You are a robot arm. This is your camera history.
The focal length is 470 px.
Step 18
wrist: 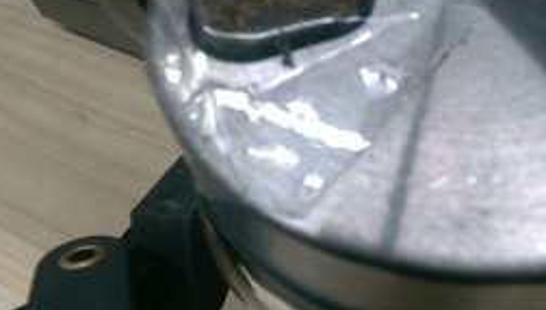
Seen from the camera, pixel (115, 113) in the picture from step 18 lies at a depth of 19.6 cm.
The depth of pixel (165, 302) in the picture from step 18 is 7.8 cm.
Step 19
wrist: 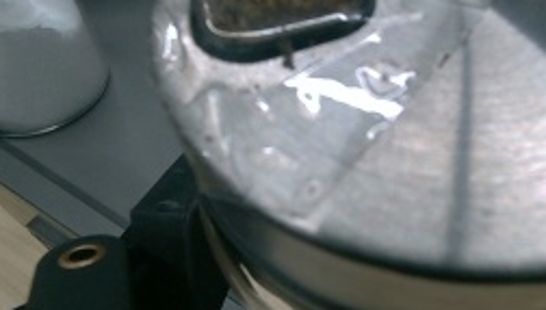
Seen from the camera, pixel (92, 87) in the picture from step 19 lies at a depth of 23.0 cm.
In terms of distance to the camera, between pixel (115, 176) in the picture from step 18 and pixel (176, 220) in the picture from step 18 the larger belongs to pixel (115, 176) in the picture from step 18.
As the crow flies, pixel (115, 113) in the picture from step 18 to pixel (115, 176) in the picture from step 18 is 2.9 cm.
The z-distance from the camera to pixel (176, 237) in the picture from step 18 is 7.6 cm.
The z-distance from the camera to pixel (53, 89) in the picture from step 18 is 20.4 cm.
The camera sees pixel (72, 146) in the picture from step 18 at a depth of 19.0 cm.
